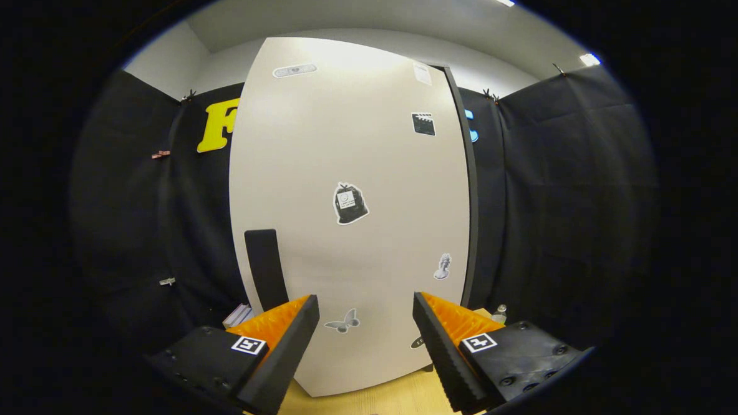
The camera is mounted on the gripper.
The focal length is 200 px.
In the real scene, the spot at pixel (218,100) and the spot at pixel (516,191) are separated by 159.8cm, point to point.
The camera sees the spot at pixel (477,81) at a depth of 86.4cm.
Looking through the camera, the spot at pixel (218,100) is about 67.4cm away.
